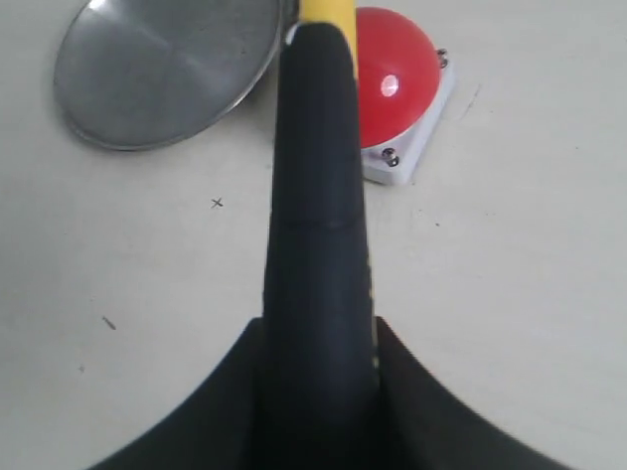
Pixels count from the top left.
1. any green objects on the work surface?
No, nothing green is in view.
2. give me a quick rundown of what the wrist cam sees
A long black part, likely the gripper, runs up the middle of the view over a pale, marked surface. Near the top there's a round grey metal dish-like object on the left and a red dome on a white base on the right. A bit of something yellow shows at the top edge, behind the tip of the black part.
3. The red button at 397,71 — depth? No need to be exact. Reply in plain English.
The z-distance from the camera to the red button at 397,71 is 255 millimetres.
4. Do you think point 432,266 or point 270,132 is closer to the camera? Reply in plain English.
Of the two, point 432,266 and point 270,132, the one nearest the camera is point 432,266.
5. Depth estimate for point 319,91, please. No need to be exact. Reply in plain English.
The camera sees point 319,91 at a depth of 89 millimetres.
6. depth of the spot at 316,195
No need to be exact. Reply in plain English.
Relative to the camera, the spot at 316,195 sits at a depth of 82 millimetres.
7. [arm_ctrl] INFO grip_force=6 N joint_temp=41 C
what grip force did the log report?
6 N
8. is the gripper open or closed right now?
Can't tell from this view, since the jaws aren't clearly visible as separate parts.
